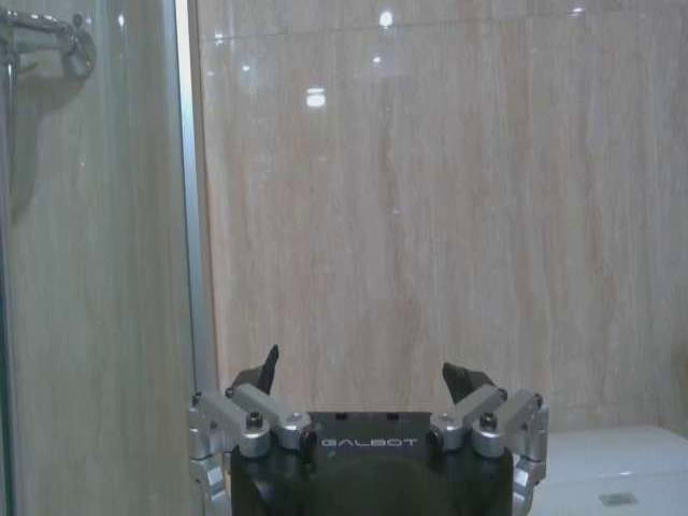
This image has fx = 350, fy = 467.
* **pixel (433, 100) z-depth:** 73 cm.
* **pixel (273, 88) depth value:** 71 cm.
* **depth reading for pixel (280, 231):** 71 cm.
